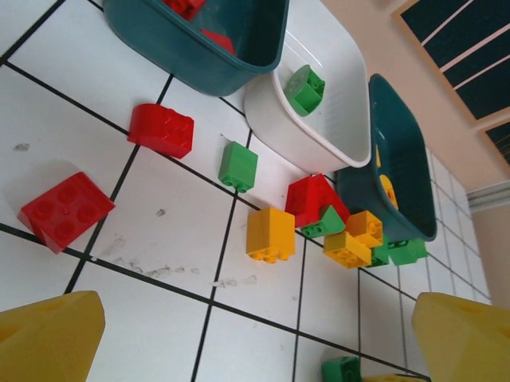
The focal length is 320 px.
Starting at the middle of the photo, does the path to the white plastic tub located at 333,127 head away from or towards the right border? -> towards
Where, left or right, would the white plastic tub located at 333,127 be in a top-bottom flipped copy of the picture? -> right
